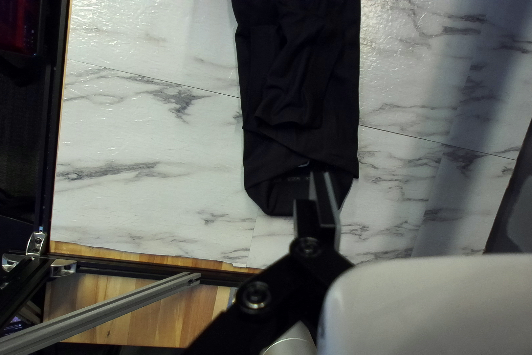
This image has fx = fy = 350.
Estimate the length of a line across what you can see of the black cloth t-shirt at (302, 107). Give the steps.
Actual size ≈ 18.6 cm
Endpoints: (241, 107), (358, 107)
Size in pixels = 358 − 241 = 117 px
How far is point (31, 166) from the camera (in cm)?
122.3
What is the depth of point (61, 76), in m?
0.48
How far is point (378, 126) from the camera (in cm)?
58.3
